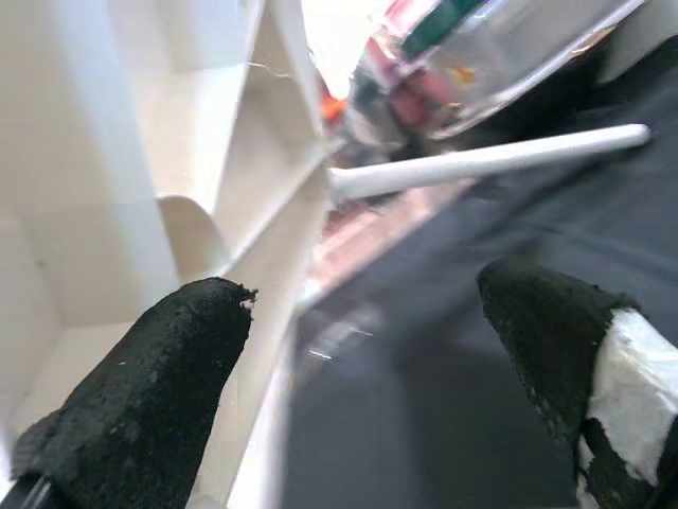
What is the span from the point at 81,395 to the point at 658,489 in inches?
3.08

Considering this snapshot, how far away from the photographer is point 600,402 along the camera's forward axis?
0.064 m

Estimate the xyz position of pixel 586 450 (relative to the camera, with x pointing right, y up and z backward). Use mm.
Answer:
(39, -31, -68)

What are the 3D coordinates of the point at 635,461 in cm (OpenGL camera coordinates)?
(4.0, -2.9, -5.9)

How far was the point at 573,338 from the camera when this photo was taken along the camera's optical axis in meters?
0.069

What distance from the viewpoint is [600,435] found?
6.4 cm

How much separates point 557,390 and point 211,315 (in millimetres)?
64

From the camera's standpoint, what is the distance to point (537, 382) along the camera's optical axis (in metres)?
0.081

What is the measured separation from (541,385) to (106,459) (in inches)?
2.78

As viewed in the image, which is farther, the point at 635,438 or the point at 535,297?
the point at 535,297

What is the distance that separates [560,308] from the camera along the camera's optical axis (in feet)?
0.237

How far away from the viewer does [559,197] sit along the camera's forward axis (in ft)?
1.348

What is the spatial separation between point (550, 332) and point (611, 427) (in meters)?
0.018

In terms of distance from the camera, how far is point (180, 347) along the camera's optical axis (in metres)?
0.070

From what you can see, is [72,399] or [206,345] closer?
[72,399]

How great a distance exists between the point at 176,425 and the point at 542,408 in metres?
0.064

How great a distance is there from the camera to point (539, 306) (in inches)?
3.09

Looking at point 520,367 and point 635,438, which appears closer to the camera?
point 635,438

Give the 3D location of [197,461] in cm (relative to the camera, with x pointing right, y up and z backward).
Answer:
(-2.6, -3.8, -7.8)

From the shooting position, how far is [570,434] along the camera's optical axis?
7.1 cm

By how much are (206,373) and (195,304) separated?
13 millimetres
